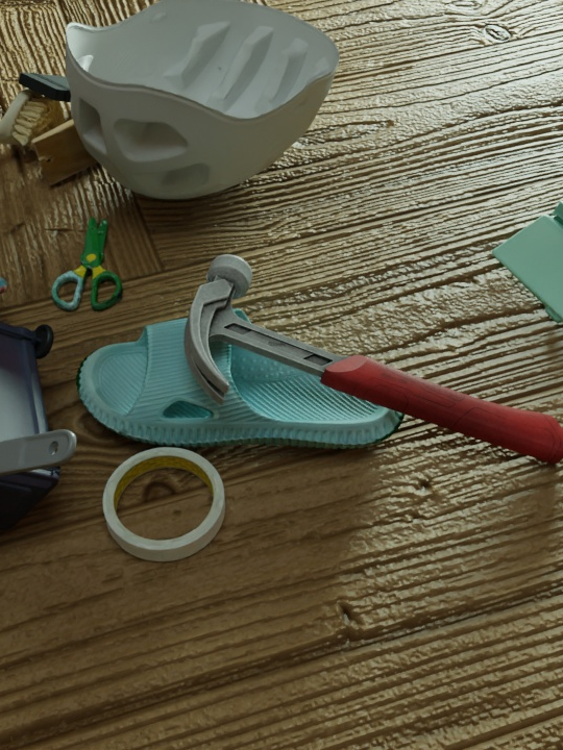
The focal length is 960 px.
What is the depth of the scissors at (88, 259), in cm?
92.5
